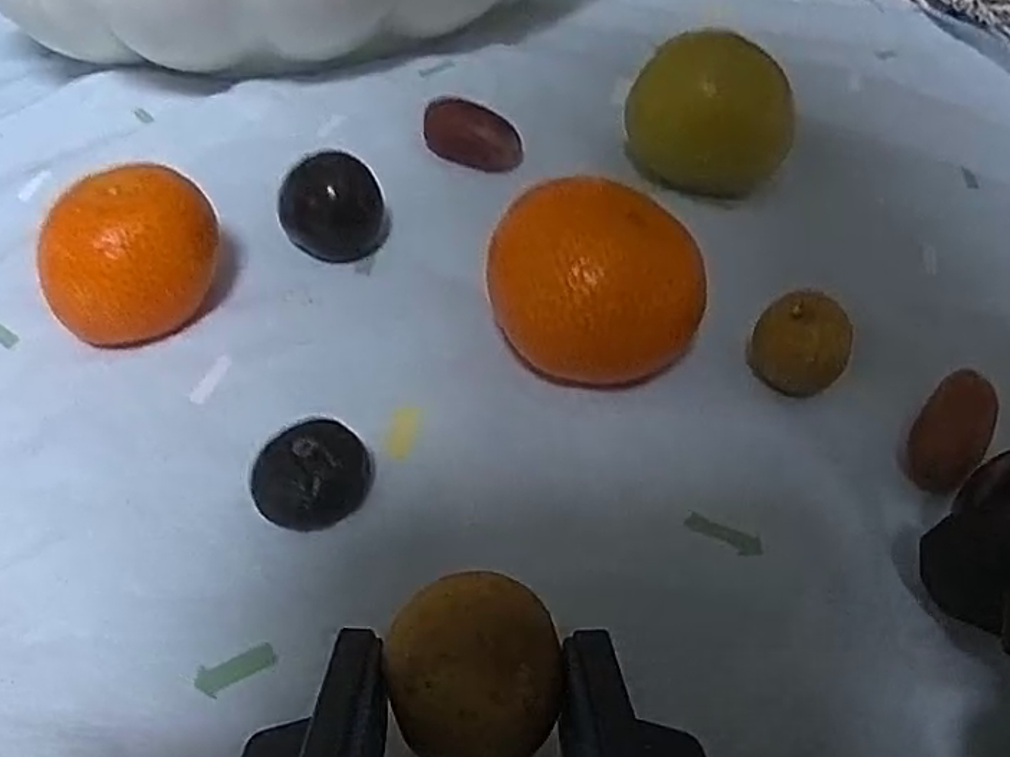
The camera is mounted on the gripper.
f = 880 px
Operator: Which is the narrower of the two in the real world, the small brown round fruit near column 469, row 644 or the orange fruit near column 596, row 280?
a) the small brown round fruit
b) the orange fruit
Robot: a
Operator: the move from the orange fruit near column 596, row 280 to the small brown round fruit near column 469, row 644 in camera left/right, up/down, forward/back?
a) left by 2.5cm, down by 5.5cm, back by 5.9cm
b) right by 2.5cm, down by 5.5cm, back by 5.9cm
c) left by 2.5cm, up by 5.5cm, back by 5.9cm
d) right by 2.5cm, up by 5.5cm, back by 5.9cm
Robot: a
